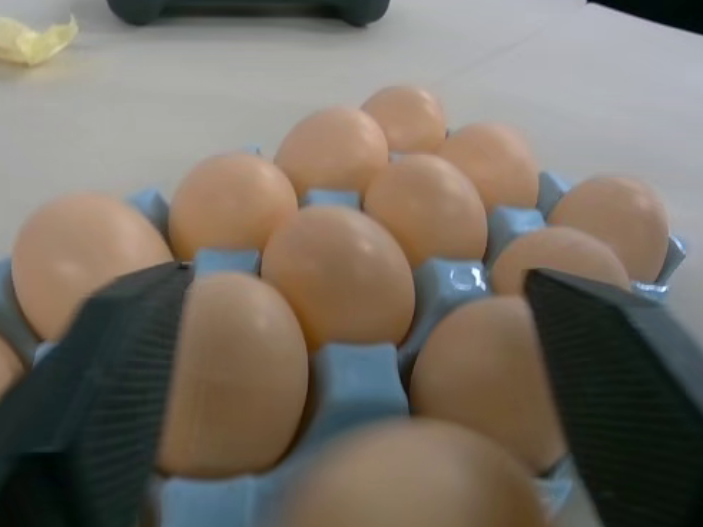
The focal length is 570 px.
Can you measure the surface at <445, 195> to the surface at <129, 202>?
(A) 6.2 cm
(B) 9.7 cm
B
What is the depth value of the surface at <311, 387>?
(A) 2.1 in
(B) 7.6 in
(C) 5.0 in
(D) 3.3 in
C
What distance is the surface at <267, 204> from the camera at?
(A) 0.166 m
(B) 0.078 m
A
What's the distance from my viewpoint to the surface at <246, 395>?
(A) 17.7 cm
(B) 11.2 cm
B
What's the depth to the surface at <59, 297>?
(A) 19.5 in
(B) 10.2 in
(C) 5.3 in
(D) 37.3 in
C
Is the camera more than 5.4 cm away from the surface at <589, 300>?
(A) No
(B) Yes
B
